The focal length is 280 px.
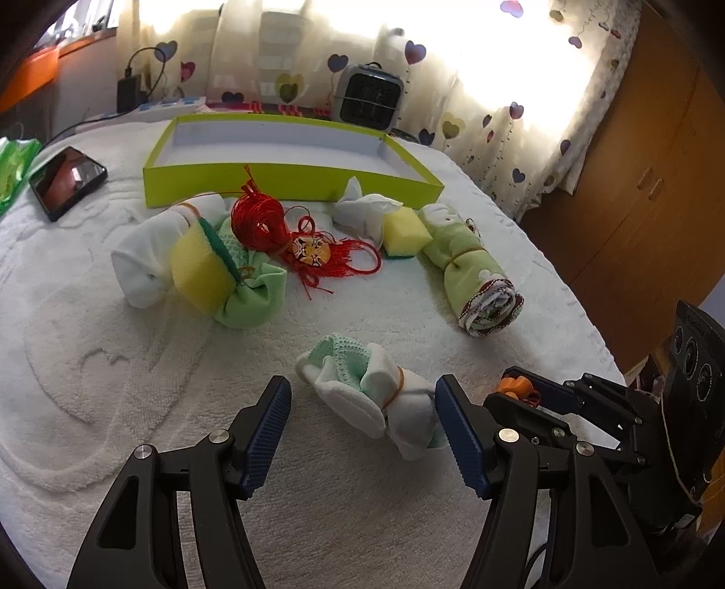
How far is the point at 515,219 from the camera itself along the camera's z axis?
2.866ft

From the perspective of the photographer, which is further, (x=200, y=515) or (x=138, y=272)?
(x=138, y=272)

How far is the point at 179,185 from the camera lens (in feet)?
0.515

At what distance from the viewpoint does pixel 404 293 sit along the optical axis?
193 mm

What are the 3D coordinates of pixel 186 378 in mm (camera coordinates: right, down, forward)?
(-82, 33, 110)

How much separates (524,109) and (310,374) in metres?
0.975

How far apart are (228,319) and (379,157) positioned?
0.317m

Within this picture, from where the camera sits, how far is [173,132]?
20.6 centimetres

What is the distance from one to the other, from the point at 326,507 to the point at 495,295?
0.150 metres

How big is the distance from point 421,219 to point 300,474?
0.647 feet

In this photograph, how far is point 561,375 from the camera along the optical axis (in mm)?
198

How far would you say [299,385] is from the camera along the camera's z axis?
129 millimetres

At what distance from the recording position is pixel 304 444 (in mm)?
112

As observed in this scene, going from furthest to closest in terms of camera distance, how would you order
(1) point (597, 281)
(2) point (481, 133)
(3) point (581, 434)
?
(1) point (597, 281) → (2) point (481, 133) → (3) point (581, 434)

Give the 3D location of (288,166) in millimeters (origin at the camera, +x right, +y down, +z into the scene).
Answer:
(-54, -106, 184)

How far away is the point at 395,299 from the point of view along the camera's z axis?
0.187m

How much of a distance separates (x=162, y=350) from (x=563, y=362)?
1.017ft

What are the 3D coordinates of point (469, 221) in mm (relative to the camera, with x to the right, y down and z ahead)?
(96, -77, 227)

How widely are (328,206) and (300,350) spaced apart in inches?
5.51

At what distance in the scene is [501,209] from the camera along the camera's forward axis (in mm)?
853

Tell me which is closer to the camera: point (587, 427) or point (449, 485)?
point (449, 485)

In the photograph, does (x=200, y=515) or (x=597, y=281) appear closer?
(x=200, y=515)

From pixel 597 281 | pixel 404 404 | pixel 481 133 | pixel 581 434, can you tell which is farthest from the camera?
pixel 597 281
